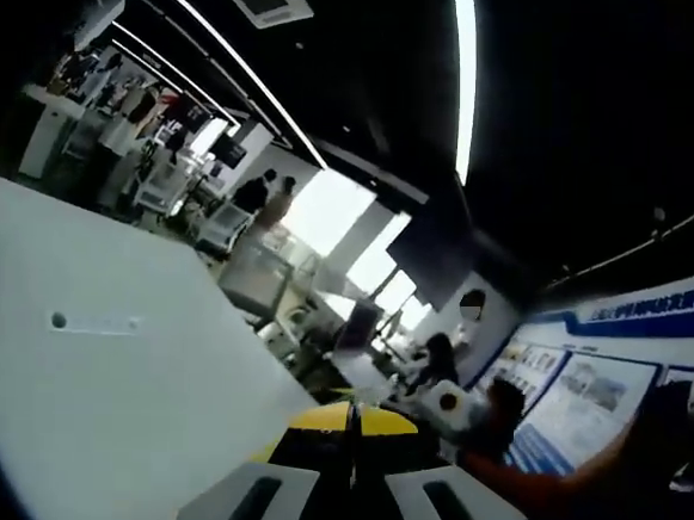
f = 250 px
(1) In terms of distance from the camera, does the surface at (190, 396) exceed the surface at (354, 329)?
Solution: No
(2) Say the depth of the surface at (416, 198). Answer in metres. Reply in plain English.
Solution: Seen from the camera, the surface at (416, 198) lies at a depth of 4.05 m.
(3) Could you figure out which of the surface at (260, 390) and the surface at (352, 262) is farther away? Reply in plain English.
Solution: Of the two, the surface at (260, 390) and the surface at (352, 262), the farther is the surface at (352, 262).
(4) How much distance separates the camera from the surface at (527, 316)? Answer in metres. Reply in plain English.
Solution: Relative to the camera, the surface at (527, 316) sits at a depth of 3.50 m.
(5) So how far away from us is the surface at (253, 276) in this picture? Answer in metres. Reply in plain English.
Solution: Along the camera's viewing axis, the surface at (253, 276) is 1.42 m out.
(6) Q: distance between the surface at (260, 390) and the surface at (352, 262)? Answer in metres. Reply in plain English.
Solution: Taking depth into account, the surface at (260, 390) and the surface at (352, 262) are 4.35 m apart.
